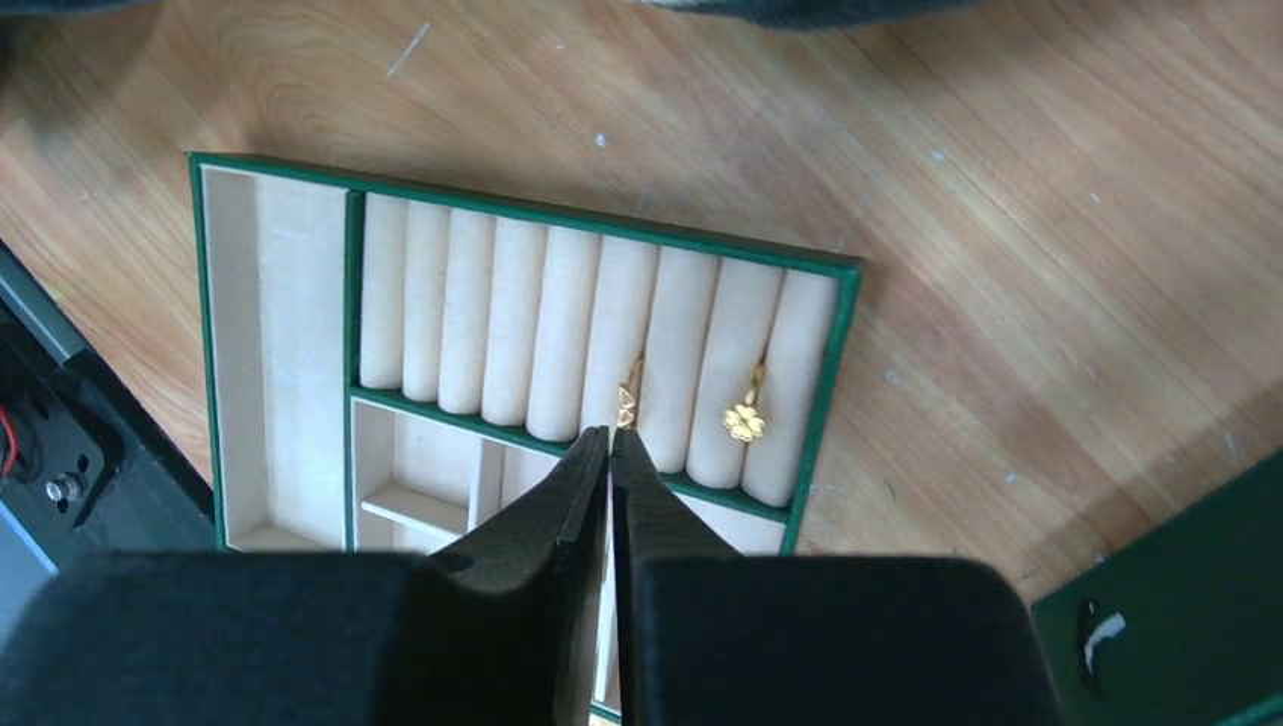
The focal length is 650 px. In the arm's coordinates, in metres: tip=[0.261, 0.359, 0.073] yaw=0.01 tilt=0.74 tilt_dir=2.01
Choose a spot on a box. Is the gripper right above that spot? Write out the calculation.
Box: pixel (439, 318)
Spot straight below the gripper: (657, 406)
Error right in the image ~ -0.071 m
Error up in the image ~ 0.021 m
Image right, in the arm's axes = (cos(yaw), sin(yaw)) = (cos(0.01), sin(0.01)) = (1.000, 0.010)
Image up, in the arm's axes = (-sin(yaw), cos(yaw)) = (-0.010, 1.000)
Move = error right * image right + error up * image up = -0.071 * (1.000, 0.010) + 0.021 * (-0.010, 1.000) = (-0.071, 0.020) m
Target = tip + move = (0.261, 0.359) + (-0.071, 0.020) = (0.190, 0.379) m
Distance to move = sqrt((-0.071)**2 + 0.020**2) = 0.074 m
Lined up (within 0.02 m)? 0.074 >= 0.02, so no
